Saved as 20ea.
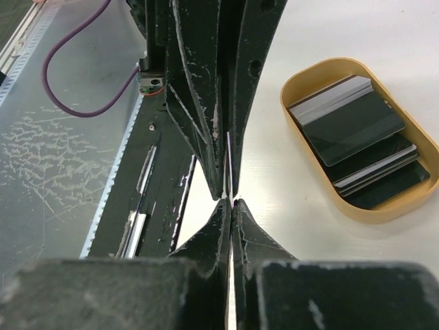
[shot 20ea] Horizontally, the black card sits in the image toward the right.
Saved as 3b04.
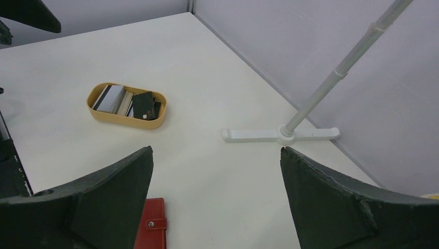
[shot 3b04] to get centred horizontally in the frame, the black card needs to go right.
